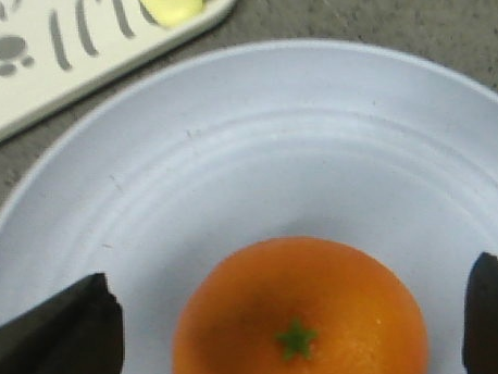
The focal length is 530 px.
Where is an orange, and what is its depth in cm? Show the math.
Location: (301, 349)
Edge pixels: (173, 361), (426, 361)
Size in pixels = 426 − 173 = 253 px
True size ≈ 7.1 cm
Depth = focal length × true size ÷ size in pixels = 530 × 7.1 ÷ 253 = 14.9 cm
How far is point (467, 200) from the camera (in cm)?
20.8
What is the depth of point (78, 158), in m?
0.185
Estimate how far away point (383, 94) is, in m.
0.207
